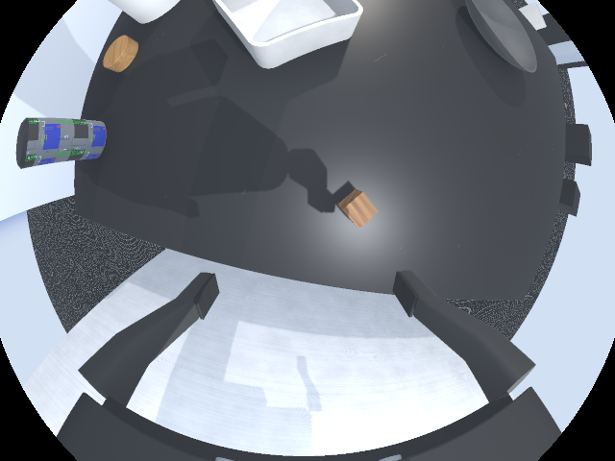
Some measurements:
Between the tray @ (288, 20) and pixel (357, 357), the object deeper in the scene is pixel (357, 357).
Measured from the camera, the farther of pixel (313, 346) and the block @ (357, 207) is pixel (313, 346).
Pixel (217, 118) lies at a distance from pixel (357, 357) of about four hundred seventy-three millimetres.
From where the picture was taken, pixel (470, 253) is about two hundred twenty-eight millimetres away.
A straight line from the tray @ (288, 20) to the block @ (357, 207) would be two hundred eighteen millimetres long.
